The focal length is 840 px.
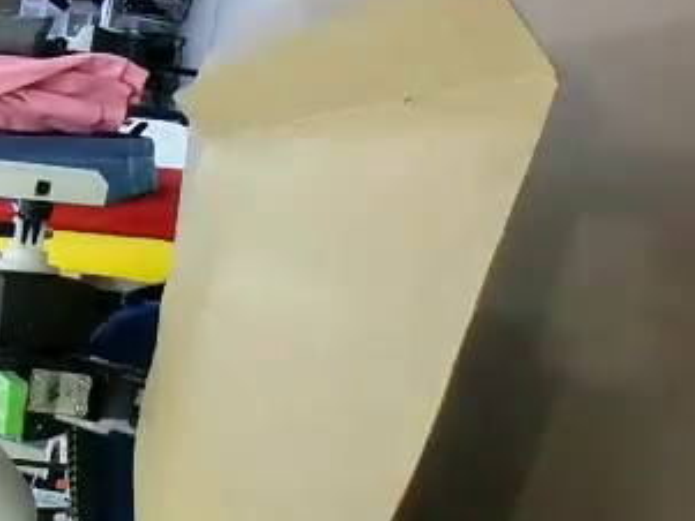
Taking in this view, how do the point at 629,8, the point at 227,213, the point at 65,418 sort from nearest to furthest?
the point at 629,8
the point at 227,213
the point at 65,418

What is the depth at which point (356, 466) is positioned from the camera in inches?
6.10

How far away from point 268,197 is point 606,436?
0.123 m

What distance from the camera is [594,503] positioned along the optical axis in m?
0.201

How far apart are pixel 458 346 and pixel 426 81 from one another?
0.070 metres

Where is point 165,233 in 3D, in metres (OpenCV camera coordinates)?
(-0.382, -0.059, 1.737)

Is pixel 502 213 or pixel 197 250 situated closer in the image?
pixel 502 213

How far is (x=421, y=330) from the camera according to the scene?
14.7 centimetres

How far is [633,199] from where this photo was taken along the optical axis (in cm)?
20.5

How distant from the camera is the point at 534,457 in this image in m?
0.230

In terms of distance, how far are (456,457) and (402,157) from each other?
0.129m

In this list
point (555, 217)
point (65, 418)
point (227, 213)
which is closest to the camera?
point (555, 217)

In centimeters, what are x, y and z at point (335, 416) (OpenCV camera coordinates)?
(-0.2, 3.2, 17.0)

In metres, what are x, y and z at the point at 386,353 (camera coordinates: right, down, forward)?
(0.008, 0.017, 0.156)

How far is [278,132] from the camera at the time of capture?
27.0 centimetres

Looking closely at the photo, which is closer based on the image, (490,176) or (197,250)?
(490,176)

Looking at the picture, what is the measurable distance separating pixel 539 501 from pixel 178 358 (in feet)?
0.492

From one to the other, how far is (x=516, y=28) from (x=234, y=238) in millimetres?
153

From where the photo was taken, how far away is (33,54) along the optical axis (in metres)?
1.799

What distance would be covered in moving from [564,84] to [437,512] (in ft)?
0.482

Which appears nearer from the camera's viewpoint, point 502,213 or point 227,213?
point 502,213

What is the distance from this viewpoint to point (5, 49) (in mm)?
1781

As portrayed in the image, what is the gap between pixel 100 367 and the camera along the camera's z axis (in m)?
0.387
